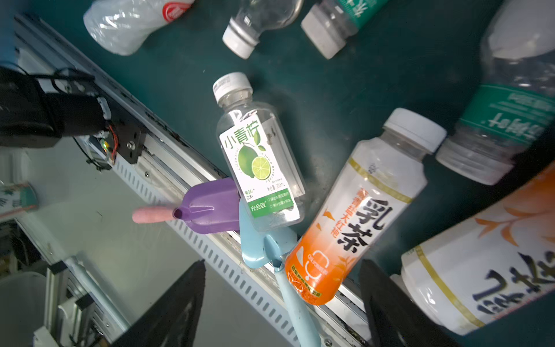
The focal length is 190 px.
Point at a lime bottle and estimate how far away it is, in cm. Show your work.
Pixel: (259, 162)
Edge pixels: (226, 75), (286, 225)
Span in the image = √((286 − 226)² + (225 − 75)²) = 162 px
Physical span ≈ 15.9 cm
Depth = focal length × physical span / span in the image = 190 × 15.9 / 162 = 18.6 cm
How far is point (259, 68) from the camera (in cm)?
22.5
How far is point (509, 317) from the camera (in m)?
0.180
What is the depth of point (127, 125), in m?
0.313
